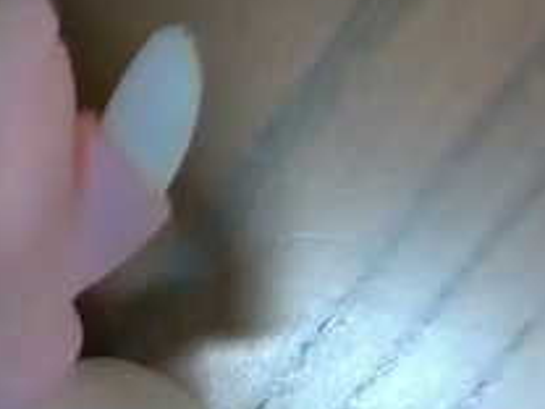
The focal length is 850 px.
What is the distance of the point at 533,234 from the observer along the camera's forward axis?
13.5cm

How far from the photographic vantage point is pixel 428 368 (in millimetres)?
136

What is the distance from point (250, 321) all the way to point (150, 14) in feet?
0.15

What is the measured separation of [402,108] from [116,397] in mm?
54

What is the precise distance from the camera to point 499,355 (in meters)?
0.14

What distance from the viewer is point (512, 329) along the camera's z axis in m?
0.14

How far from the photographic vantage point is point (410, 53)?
0.12 meters

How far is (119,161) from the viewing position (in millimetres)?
99

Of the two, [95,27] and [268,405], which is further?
[268,405]

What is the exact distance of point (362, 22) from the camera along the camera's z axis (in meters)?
0.12

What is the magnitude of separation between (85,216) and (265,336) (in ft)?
0.13

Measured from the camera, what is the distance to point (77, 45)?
0.11 metres

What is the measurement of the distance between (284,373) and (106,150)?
1.89 inches

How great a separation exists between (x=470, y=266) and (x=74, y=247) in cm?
6.2

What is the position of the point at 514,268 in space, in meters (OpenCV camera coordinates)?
(0.034, 0.010, 0.135)

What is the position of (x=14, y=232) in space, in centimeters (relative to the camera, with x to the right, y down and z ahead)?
(-2.6, 0.3, 8.5)

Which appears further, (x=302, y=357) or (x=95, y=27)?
(x=302, y=357)

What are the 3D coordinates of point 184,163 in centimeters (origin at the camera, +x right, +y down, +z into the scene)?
(-1.2, -0.5, 11.5)

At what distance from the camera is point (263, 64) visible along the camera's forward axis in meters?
0.12
